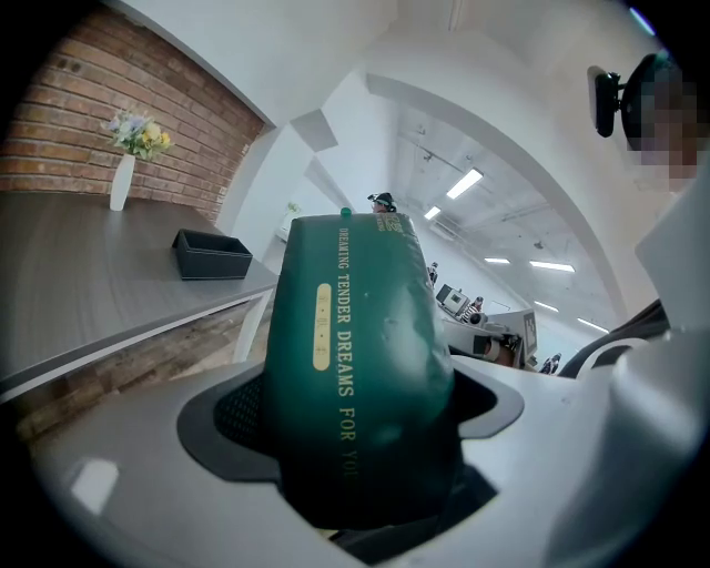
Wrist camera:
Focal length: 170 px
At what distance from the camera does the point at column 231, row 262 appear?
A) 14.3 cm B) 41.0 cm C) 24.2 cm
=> B) 41.0 cm
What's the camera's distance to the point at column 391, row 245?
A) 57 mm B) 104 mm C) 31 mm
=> B) 104 mm
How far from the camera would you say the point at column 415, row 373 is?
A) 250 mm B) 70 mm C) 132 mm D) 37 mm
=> B) 70 mm
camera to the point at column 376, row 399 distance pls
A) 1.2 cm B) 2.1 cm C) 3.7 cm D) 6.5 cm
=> D) 6.5 cm
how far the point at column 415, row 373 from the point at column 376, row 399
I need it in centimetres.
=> 2.2 cm.
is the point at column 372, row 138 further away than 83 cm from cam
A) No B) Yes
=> B) Yes
